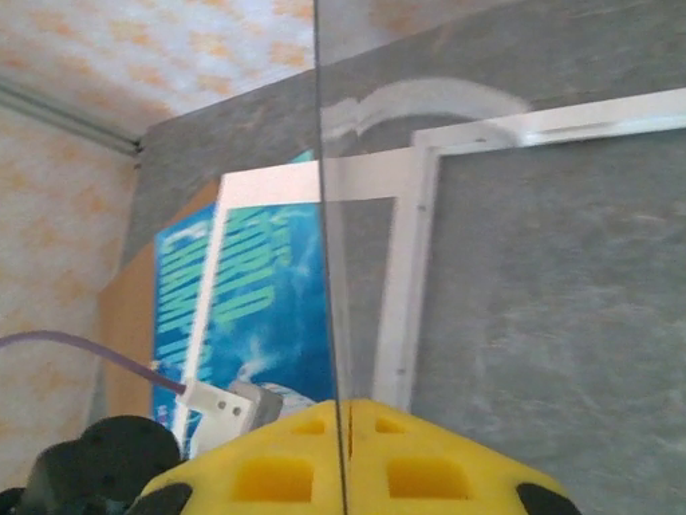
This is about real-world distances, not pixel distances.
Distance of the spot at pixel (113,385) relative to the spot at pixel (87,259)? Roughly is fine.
~0.23 m.

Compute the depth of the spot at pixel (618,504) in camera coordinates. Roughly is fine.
~0.34 m.

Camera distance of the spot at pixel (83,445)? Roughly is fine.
~0.29 m.

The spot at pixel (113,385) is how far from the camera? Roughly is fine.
~0.74 m.

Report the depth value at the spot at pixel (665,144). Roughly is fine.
~0.37 m.

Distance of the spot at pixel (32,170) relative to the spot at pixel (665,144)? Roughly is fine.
~0.83 m.

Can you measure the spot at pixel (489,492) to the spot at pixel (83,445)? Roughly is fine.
~0.28 m.

